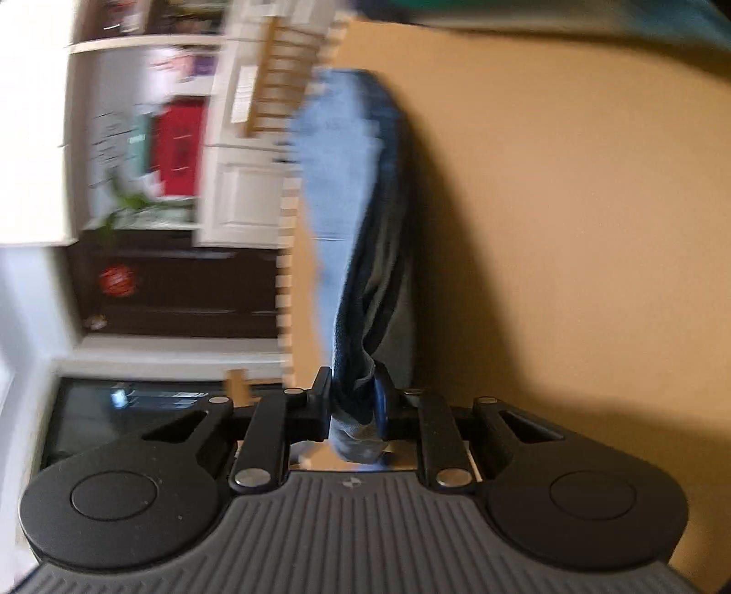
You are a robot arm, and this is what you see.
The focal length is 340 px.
What's the depth to the dark cabinet @ (174, 283), in meters? No need to be exact. -> ~1.9m.
Tell me the distance between the camera and the wooden chair @ (274, 92). Give it in meters. No need to be exact. -> ~1.0m.
Distance of the spot at pixel (173, 67) from the lens, in meters? No need to be exact. -> ~1.1m.
Where along the depth axis is the spot at pixel (146, 400), counting from the camera, in meters? No need to be exact. -> ~1.9m.
Need depth of the spot at pixel (151, 396) from the camera. Give it in meters. No need to be exact. -> ~2.0m.
Estimate the camera's range to the spot at pixel (211, 376). Give it in meters. No need to be exact. -> ~2.2m.
When you look at this picture and think about how far things are from the camera, which would you say is nearer, the spot at pixel (163, 400) or the spot at pixel (608, 300)? -> The spot at pixel (608, 300).
